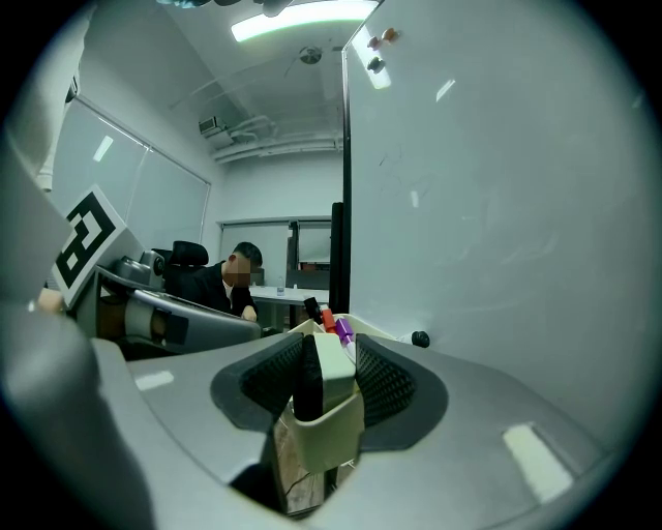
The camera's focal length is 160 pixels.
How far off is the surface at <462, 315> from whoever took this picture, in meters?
~0.081 meters

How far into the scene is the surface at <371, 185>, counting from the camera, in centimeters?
~17.7 centimeters

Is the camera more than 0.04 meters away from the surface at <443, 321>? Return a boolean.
true

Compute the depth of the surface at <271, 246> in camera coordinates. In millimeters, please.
~2323 millimeters

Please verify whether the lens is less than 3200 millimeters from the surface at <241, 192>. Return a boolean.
true

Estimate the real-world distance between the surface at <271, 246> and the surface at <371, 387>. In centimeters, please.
~245.4 centimeters

